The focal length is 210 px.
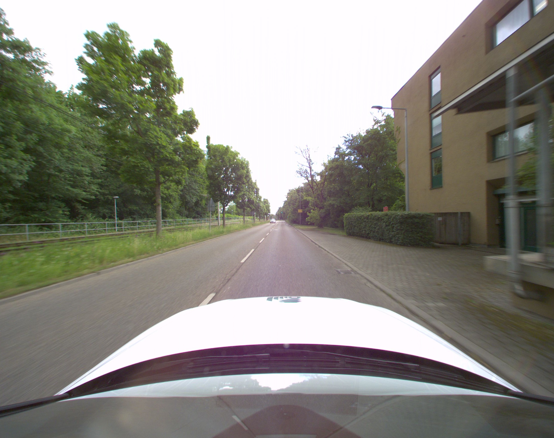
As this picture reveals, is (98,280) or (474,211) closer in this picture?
(98,280)

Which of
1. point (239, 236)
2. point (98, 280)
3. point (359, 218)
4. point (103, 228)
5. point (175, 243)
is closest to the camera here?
point (98, 280)

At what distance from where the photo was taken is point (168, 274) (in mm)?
5767

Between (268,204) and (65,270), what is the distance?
7057 centimetres

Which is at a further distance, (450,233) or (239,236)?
(239,236)

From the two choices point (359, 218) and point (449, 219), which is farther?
point (359, 218)

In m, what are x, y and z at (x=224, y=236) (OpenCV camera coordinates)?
(-4.91, 1.55, 17.90)

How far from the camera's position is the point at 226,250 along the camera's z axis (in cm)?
1020

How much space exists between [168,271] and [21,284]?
2822 millimetres

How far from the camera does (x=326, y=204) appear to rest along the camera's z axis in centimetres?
2252

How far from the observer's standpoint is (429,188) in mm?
15112

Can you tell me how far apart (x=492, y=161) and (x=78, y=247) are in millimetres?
18597

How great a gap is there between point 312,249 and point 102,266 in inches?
321

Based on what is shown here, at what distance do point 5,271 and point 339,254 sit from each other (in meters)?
9.90

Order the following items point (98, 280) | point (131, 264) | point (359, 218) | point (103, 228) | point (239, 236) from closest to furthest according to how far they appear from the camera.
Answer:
point (98, 280) → point (131, 264) → point (359, 218) → point (239, 236) → point (103, 228)

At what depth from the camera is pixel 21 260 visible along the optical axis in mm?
5138

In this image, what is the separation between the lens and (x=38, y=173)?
1894cm

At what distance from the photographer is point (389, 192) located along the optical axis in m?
20.1

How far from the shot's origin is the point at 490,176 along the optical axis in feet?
35.1

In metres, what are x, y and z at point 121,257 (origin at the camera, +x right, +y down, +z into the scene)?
(-5.63, 1.37, 7.34)

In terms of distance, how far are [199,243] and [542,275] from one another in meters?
12.9

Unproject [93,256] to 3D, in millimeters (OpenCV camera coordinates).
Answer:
(-6086, 1243, 6742)

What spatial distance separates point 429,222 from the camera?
1075 cm
